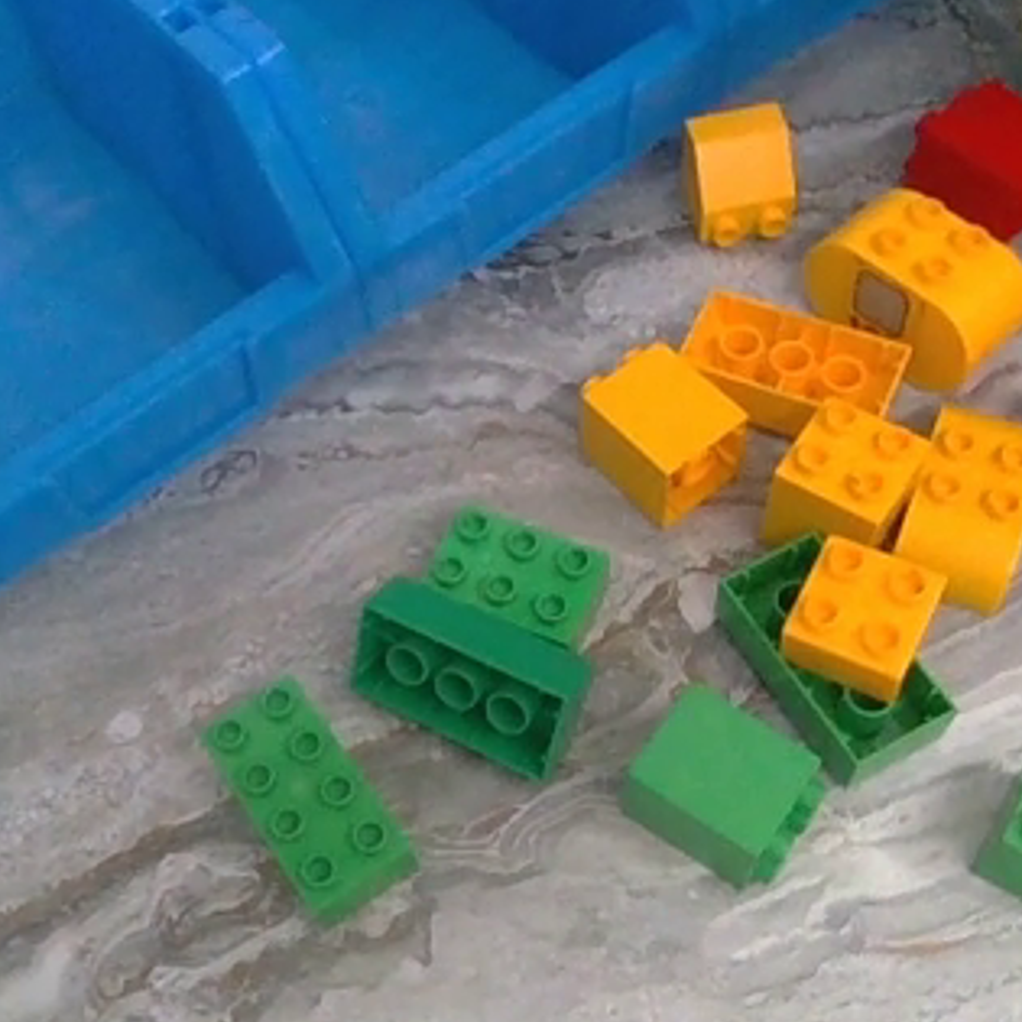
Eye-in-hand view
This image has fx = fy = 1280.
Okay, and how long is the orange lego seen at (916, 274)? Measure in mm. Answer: about 58 mm
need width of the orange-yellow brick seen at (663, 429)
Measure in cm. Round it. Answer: about 5 cm
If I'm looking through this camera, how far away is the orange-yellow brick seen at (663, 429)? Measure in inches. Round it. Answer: about 15 in
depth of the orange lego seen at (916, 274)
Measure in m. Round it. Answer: about 0.38 m
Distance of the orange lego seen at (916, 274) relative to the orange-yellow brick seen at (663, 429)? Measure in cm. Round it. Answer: about 9 cm
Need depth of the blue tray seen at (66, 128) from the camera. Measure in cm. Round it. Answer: about 51 cm
